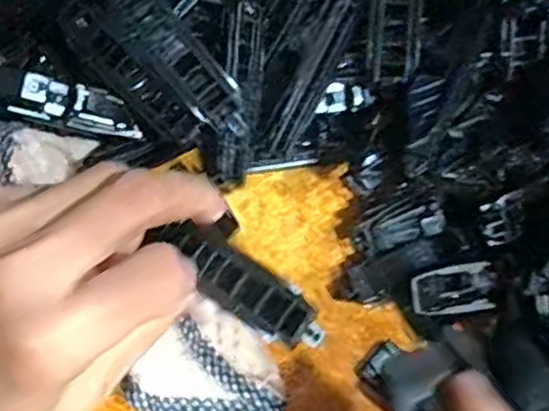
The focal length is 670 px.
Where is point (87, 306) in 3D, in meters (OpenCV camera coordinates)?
(-0.049, 0.027, 0.172)

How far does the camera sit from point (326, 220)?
301 millimetres

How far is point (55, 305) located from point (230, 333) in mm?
110

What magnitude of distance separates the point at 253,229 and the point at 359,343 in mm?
64

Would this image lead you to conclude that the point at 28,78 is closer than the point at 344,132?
Yes

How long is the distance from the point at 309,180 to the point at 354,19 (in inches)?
2.83

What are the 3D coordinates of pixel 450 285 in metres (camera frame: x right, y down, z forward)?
(0.068, 0.031, 0.279)

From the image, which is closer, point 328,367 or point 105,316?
point 105,316

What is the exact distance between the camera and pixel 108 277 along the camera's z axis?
178 mm

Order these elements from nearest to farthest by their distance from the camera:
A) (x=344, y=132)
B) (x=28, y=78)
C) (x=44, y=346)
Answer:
1. (x=44, y=346)
2. (x=28, y=78)
3. (x=344, y=132)

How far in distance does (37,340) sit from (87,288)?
1.9cm

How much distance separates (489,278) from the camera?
28.3 centimetres

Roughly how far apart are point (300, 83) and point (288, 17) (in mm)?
27

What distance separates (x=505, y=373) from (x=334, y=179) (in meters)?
0.106

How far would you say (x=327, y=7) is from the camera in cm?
28.2

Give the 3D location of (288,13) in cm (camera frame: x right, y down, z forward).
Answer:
(0.5, -8.0, 28.2)

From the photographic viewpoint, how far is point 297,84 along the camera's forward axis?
0.941 feet

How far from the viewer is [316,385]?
0.886 ft

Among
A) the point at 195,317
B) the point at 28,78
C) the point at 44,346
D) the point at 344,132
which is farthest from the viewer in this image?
the point at 344,132

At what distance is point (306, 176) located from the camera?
31.0cm

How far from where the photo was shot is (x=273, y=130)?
28.7 cm

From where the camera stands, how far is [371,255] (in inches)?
11.25

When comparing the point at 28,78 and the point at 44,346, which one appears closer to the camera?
the point at 44,346
